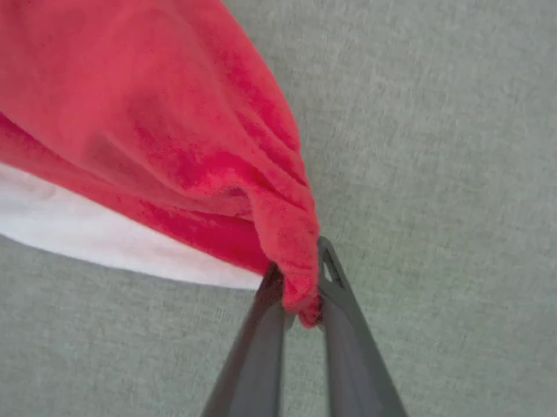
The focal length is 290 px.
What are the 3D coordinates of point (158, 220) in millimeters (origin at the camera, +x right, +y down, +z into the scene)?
(-44, 4, 109)

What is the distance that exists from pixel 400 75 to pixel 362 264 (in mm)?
85

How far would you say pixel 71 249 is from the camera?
11.3cm

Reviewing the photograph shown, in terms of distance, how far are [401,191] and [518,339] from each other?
93mm

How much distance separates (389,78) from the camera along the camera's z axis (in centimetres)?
12.1

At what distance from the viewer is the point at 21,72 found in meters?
0.103

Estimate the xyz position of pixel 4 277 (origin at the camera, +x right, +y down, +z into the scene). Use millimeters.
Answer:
(-106, 27, 115)

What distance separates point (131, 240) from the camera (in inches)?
4.40

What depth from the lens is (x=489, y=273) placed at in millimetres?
122

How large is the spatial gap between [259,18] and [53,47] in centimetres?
7.5

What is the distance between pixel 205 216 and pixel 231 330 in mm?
48

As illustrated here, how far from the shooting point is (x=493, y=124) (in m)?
0.123

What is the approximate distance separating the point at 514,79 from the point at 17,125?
21.1 cm

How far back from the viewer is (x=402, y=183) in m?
0.119

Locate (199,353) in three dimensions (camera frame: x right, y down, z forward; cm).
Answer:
(-3.2, 5.9, 11.9)

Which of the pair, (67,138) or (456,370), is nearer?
(67,138)

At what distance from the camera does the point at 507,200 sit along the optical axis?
0.402 feet

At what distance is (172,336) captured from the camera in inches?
4.64

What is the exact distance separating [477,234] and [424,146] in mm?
47
